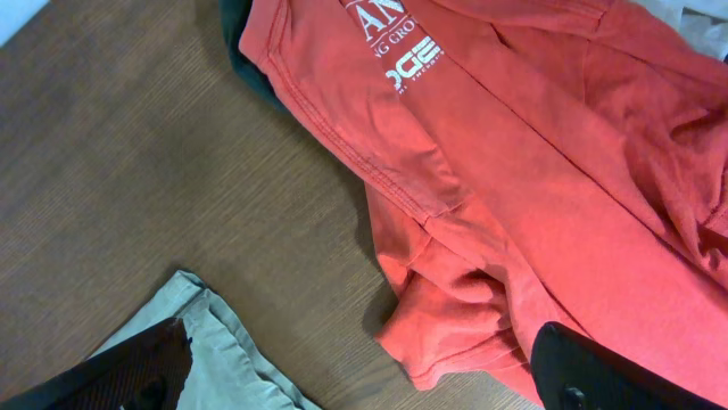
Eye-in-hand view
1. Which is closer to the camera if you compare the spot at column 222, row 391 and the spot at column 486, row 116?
The spot at column 486, row 116.
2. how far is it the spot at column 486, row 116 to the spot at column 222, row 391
29.5 centimeters.
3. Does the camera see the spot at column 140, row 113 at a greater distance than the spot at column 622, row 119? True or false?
True.
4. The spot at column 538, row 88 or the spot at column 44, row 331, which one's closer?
The spot at column 538, row 88.
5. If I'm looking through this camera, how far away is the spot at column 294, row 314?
29.9 centimeters.
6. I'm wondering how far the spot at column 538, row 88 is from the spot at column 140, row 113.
31.1 centimeters.
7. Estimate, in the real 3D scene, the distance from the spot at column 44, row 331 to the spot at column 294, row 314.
21.5 centimeters.
